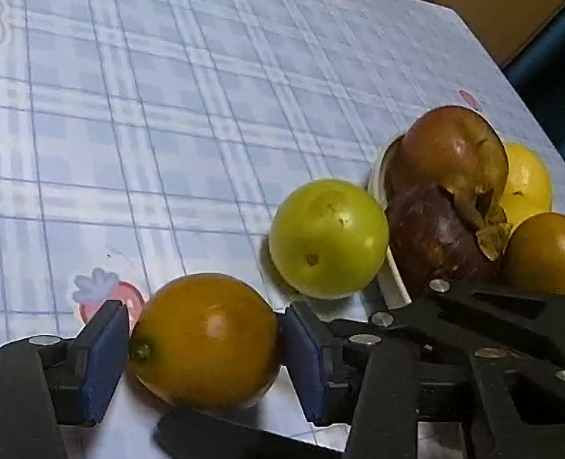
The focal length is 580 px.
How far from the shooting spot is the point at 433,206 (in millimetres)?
236

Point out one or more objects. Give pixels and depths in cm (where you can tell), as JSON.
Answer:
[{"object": "small orange", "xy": [204, 343], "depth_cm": 14.3}, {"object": "mangosteen", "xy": [439, 238], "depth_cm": 22.9}, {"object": "yellow fruit", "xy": [529, 177], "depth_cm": 31.1}, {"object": "green fruit", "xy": [328, 236], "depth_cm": 21.3}, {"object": "apple", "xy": [447, 150], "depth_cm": 27.1}, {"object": "white plate", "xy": [385, 182]}]

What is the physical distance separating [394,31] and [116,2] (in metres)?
0.283

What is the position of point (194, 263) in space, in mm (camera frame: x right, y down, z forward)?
(-32, 13, 212)

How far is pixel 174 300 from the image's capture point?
149mm

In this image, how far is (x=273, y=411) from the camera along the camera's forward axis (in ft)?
0.640

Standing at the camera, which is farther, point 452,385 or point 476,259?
point 476,259

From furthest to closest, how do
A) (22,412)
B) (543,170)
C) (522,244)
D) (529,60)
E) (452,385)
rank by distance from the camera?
(529,60) → (543,170) → (522,244) → (452,385) → (22,412)

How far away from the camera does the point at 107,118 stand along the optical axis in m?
0.225

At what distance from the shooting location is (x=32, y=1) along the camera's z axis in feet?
0.778

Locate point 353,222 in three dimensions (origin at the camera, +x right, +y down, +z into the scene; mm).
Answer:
(26, -2, 214)

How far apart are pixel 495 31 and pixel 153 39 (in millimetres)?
549

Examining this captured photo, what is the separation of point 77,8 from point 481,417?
25.3 centimetres

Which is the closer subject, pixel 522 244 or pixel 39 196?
pixel 39 196

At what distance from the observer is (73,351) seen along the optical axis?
4.16 inches

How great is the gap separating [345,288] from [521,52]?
610 mm

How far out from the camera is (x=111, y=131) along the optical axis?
0.222m

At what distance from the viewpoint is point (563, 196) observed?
1.649ft
